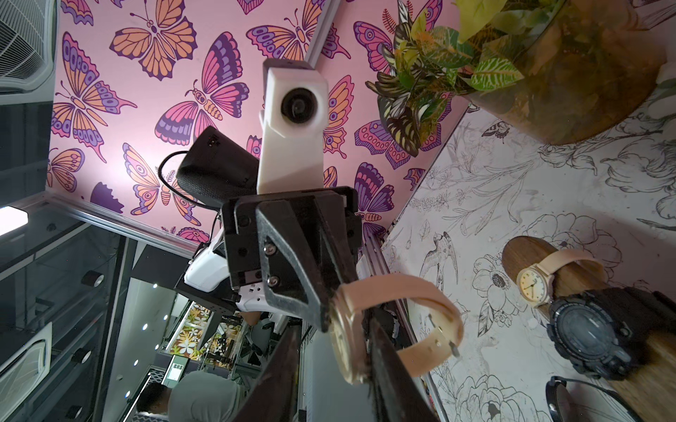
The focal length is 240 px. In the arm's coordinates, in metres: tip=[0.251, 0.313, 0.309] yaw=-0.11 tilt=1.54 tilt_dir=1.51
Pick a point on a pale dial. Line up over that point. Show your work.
Pale dial: pixel (531, 286)
Spot straight below the gripper: (337, 343)
Error right in the picture ≈ 0.014 m
Error up in the picture ≈ 0.108 m
Picture right, in the arm's axes = (cos(yaw), sin(yaw)) = (cos(-0.11), sin(-0.11)) = (0.994, -0.110)
Picture up, in the arm's axes = (-sin(yaw), cos(yaw)) = (0.110, 0.994)
Move = error right × picture right + error up × picture up = 0.014 × (0.994, -0.110) + 0.108 × (0.110, 0.994) = (0.026, 0.106) m
Target = tip + move = (0.251, 0.313) + (0.026, 0.106) = (0.277, 0.419) m
Distance to move = √(0.026² + 0.106²) = 0.109 m
Lined up already (within 0.02 m)? 0.109 ≥ 0.02, so no
